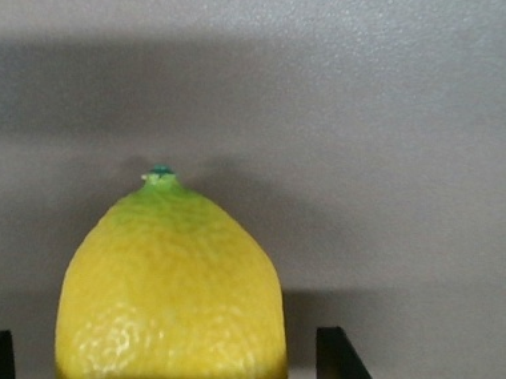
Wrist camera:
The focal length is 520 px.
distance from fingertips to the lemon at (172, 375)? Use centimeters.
approximately 5.9 cm
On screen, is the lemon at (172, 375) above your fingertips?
no
